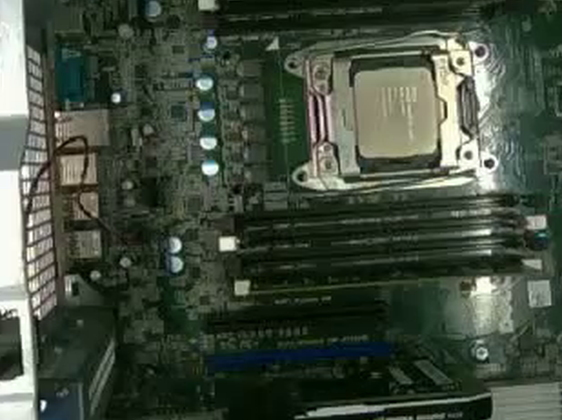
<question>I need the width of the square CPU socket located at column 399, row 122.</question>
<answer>4.1 centimetres</answer>
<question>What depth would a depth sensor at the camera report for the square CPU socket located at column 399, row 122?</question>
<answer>35.3 centimetres</answer>
